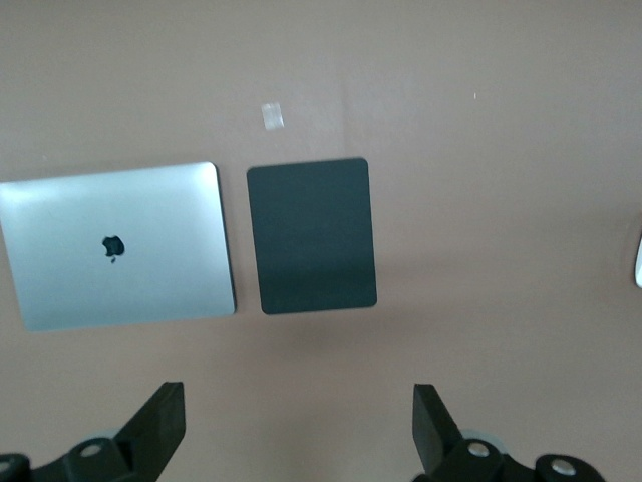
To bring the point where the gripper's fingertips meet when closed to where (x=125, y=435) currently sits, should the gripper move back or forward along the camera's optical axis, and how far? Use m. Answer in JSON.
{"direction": "back", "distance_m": 0.049}

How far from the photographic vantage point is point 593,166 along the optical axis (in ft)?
1.678

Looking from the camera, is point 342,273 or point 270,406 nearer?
point 342,273

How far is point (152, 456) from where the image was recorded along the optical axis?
0.124 meters

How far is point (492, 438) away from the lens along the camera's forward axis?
1.898 feet

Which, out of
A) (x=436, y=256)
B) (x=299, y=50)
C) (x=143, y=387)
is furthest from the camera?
(x=143, y=387)

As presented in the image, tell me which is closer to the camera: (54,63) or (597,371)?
(54,63)

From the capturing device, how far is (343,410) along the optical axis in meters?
0.576

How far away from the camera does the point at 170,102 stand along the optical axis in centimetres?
50.7

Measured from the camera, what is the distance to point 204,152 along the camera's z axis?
20.34 inches

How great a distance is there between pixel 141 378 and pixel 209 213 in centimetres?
27.1

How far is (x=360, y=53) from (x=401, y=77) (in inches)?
2.39

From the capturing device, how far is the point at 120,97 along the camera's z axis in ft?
1.663

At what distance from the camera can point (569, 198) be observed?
1.703 ft

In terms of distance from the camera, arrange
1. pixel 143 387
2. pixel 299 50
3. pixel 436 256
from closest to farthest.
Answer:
pixel 299 50
pixel 436 256
pixel 143 387

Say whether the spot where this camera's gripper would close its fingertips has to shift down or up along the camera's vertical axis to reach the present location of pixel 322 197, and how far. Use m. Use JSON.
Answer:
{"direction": "up", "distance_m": 0.127}

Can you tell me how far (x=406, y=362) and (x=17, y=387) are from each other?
0.581m

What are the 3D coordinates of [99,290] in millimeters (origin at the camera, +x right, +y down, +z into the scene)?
(-316, 64, 545)

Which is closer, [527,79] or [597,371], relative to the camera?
[527,79]

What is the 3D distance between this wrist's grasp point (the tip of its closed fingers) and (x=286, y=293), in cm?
38.5

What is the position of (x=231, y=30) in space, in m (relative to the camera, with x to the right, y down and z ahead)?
(-0.118, -0.273, 0.491)

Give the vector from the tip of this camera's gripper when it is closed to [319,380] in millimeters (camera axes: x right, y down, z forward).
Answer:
(4, 135, 404)

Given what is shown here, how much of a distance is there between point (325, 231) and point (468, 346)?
0.870 feet

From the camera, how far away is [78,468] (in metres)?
0.099

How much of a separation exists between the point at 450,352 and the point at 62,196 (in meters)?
0.582

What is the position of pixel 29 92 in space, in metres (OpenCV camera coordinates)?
(-0.388, -0.201, 0.508)

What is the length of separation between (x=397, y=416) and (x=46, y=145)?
623 mm
